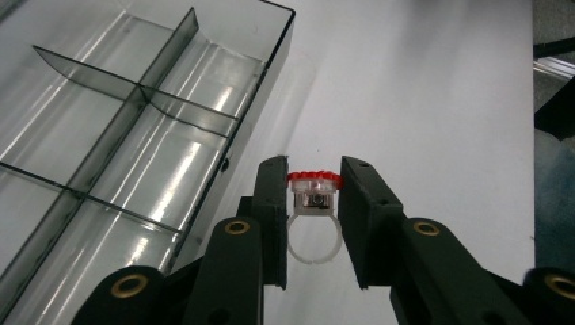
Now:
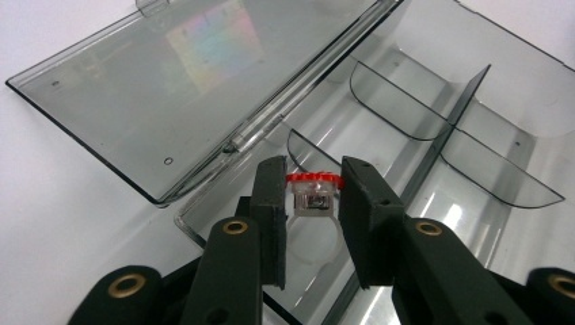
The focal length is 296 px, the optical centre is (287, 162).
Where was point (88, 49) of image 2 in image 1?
out of view
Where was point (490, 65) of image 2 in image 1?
[192, 8]
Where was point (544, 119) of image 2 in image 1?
[264, 47]
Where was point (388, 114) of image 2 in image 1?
[104, 87]
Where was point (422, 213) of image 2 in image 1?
[143, 173]
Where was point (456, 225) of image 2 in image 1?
[179, 174]
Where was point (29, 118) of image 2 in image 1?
out of view
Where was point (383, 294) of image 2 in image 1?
[96, 261]
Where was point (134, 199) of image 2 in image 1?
out of view
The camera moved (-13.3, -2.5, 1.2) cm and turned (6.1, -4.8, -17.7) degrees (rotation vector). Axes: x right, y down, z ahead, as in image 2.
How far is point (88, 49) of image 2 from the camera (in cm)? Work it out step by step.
In image 1: out of view, so can't triangulate
Depth by eye ≈ 16.3 cm
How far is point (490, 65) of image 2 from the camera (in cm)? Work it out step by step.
In image 1: (192, 8)
Lens distortion: small
With the camera's turn undone = (192, 8) rotated by (-6.1, 4.8, 17.7) degrees = (265, 32)
Disparity in x = 265 - 490 = -225 px
Pixels from centre = 265 - 287 = -22 px
Depth = (focal length × move right - pixels from centre × move ahead) / disparity = (296 × (-13.3) - (-22) × 1.2) / (-225) = (-3936.8 - (-26.4)) / (-225) = -3910.4 / (-225) = 17.4 cm
